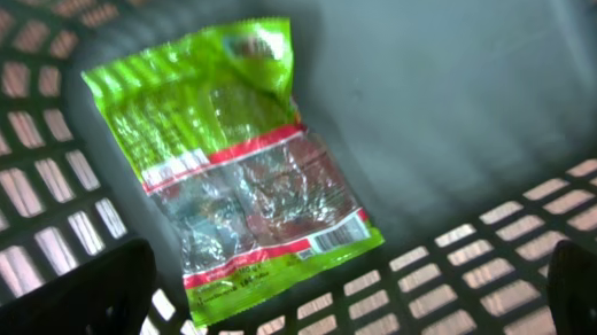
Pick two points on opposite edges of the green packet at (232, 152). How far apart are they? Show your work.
Physical span ~ 17.6 cm
Endpoints: (181, 39), (291, 284)
Span in pixels = sqrt((291 - 181)**2 + (284 - 39)**2) = 269 px
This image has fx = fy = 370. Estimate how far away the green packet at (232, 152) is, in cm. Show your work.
Distance = focal length * physical span / span in pixels = 370 * 17.6 / 269 = 24.2 cm
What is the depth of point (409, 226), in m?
0.27
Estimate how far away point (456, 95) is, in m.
0.27
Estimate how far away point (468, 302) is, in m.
0.20
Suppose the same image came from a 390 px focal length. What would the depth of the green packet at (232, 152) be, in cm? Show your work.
Distance = focal length * physical span / span in pixels = 390 * 17.6 / 269 = 25.5 cm
